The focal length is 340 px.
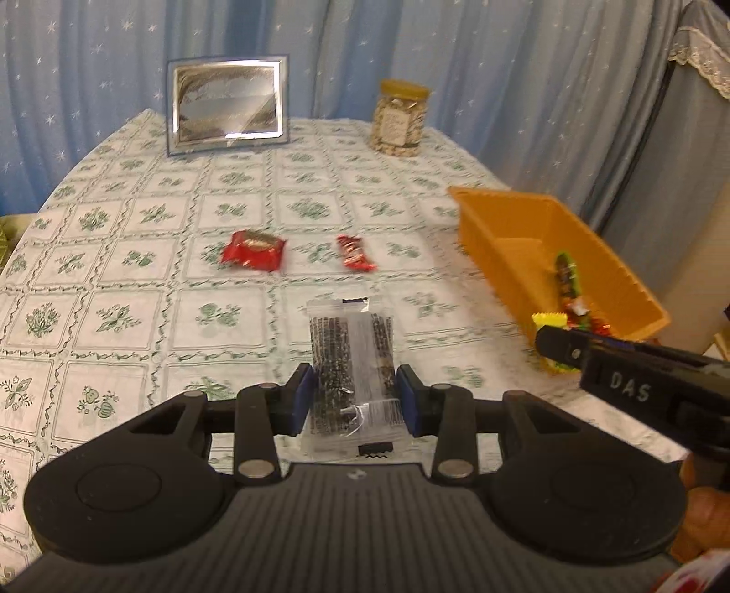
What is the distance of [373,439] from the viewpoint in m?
0.134

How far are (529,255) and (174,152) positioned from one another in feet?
1.917

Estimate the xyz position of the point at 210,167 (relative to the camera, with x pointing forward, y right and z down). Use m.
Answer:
(0.487, -0.233, -0.195)

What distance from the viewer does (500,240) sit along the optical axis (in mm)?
455

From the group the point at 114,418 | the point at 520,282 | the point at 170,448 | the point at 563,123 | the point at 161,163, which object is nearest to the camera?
the point at 170,448

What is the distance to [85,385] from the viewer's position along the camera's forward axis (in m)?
0.206

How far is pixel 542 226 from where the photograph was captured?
466mm

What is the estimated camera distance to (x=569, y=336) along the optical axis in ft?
0.530

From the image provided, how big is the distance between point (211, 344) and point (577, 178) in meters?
1.392

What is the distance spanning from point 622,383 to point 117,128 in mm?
1028

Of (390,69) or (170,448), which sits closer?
(170,448)

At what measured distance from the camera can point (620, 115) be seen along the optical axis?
34.35 inches

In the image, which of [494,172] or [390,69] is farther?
[494,172]

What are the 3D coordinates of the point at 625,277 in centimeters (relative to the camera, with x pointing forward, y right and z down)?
(33.9, 34.8, -1.5)

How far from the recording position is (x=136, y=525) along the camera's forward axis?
0.124ft

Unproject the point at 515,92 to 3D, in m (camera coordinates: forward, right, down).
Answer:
(0.833, 0.488, -0.600)

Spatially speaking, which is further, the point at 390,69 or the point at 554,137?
the point at 554,137

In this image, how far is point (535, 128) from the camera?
862mm

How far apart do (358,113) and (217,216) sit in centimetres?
60.3

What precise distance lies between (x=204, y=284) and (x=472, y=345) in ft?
0.871

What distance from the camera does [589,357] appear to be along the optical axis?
0.124m

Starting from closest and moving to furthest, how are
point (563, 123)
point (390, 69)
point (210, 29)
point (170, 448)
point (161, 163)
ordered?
1. point (170, 448)
2. point (161, 163)
3. point (210, 29)
4. point (390, 69)
5. point (563, 123)

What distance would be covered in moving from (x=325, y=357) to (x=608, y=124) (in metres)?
1.394
